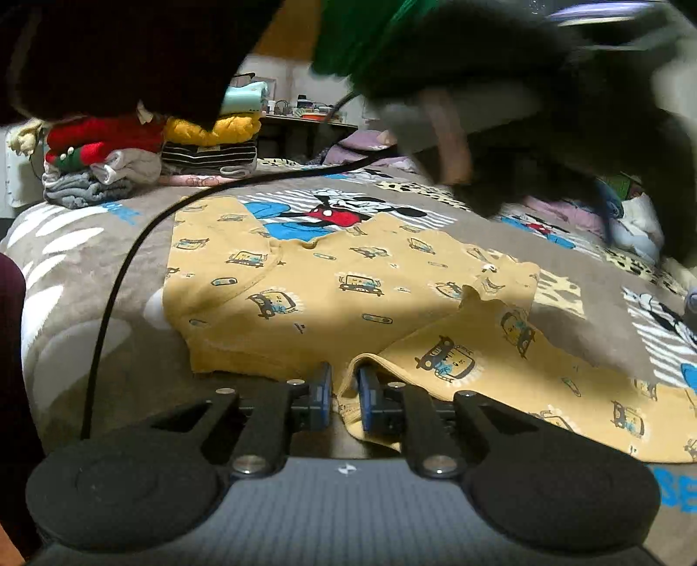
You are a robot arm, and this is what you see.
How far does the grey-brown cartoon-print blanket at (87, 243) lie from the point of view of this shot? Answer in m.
0.267 m
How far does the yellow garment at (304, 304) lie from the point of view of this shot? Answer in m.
0.212 m
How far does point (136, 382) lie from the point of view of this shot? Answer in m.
0.135 m
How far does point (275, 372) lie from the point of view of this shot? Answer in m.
0.157 m
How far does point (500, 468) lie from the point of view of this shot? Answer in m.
0.051 m
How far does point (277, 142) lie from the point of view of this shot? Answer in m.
2.146 m
